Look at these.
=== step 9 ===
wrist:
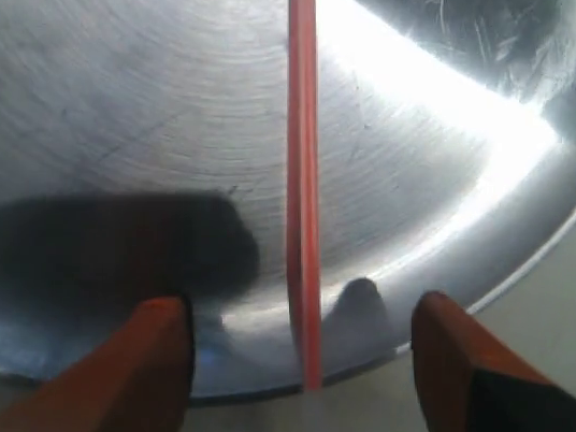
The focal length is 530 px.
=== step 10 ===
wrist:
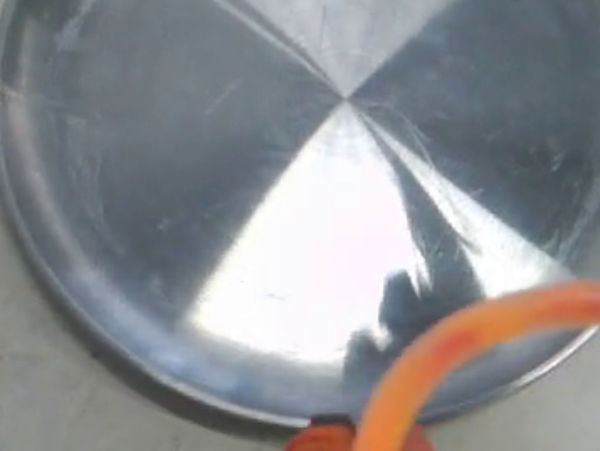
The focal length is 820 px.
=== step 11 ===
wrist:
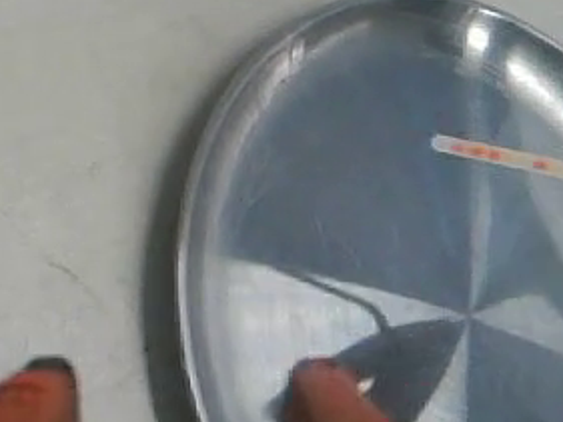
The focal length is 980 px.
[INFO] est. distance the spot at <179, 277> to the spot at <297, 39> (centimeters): 10.6
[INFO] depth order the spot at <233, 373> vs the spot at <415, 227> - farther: spot at <415, 227>
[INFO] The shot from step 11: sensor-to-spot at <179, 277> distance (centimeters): 30.8
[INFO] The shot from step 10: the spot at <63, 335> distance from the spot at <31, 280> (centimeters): 2.4
